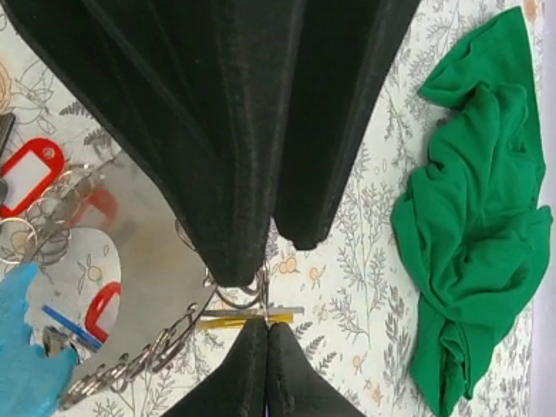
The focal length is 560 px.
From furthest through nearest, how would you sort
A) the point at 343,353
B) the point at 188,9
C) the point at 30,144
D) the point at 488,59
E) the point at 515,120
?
1. the point at 488,59
2. the point at 515,120
3. the point at 343,353
4. the point at 30,144
5. the point at 188,9

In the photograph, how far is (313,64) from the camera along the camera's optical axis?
0.372 feet

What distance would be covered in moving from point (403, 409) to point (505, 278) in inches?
5.67

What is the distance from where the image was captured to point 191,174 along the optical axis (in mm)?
113

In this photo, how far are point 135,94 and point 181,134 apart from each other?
0.61 inches

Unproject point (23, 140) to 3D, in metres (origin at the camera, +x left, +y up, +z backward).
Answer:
(0.129, 0.034, -0.283)

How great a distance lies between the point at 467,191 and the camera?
18.69 inches

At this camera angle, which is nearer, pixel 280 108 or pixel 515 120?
pixel 280 108

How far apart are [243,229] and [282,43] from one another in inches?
1.48

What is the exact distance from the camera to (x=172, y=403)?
33.2cm

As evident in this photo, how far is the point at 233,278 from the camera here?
4.76 inches

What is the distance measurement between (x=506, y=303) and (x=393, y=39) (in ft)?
1.41

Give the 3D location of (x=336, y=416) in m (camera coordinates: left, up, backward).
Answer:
(-0.009, -0.031, -0.080)

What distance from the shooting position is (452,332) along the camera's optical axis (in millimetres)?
484

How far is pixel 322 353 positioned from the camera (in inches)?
16.33

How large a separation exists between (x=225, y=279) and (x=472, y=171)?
1.295 feet

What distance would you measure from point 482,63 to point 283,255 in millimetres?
293

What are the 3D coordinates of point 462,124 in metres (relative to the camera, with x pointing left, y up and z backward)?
(-0.158, 0.071, -0.485)

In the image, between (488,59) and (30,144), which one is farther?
(488,59)

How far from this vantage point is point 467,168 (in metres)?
0.47

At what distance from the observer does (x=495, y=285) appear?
474 mm

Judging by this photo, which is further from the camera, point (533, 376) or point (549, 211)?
point (533, 376)

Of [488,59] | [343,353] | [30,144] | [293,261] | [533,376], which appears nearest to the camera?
[30,144]
